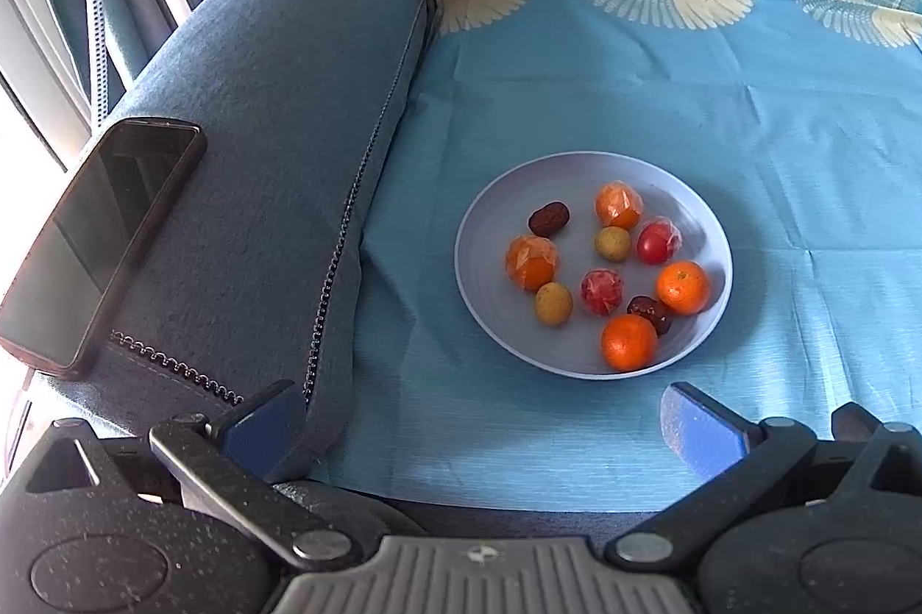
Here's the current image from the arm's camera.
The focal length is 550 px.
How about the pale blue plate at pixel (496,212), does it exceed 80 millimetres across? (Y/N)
Y.

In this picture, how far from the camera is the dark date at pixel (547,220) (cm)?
41.0

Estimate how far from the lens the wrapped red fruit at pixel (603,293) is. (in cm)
35.9

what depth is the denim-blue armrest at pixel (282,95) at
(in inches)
13.8

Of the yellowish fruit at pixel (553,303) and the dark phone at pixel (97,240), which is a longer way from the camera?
yellowish fruit

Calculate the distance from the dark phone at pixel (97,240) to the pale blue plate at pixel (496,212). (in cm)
28.0

